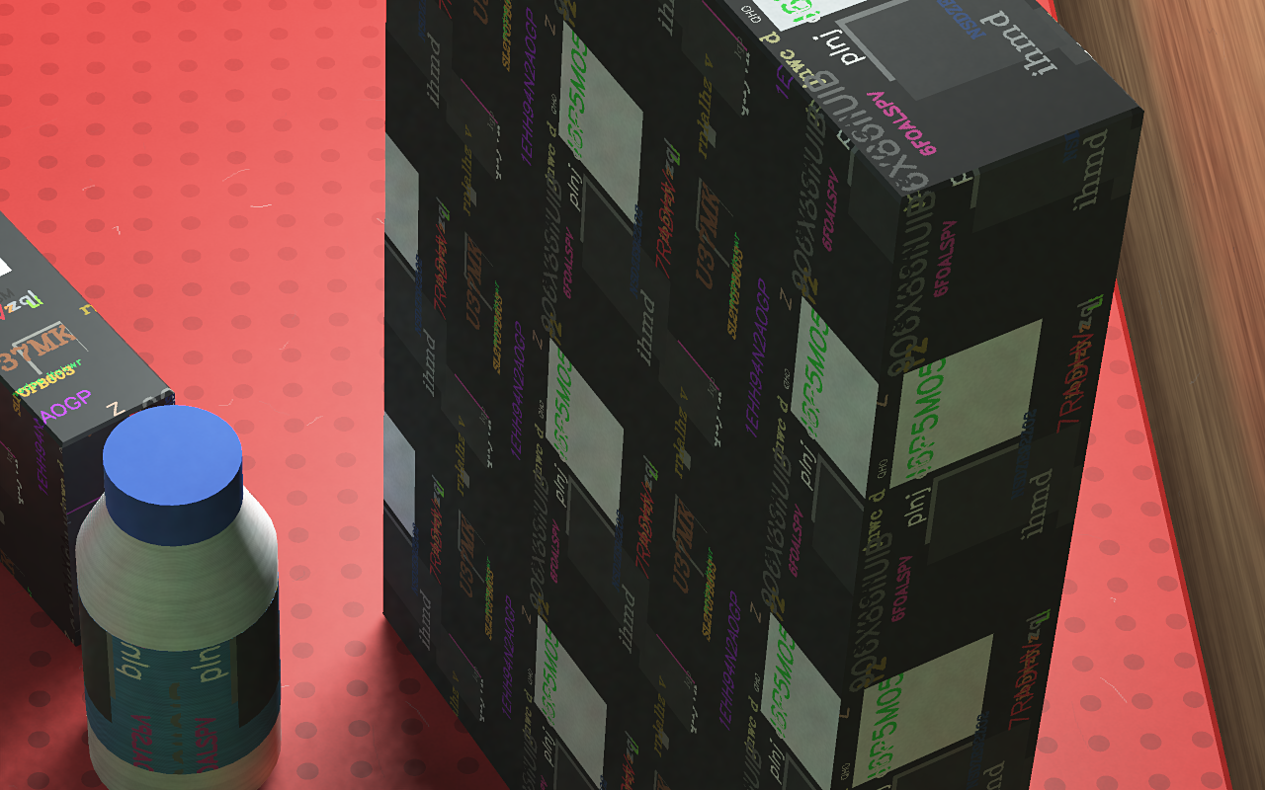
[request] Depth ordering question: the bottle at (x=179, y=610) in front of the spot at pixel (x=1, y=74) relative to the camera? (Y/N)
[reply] Y.
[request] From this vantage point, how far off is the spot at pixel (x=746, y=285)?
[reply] That's 804 mm.
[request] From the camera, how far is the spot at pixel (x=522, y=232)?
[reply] Close to 889 mm.
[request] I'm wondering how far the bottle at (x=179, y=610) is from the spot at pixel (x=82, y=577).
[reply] Looks like 25 mm.
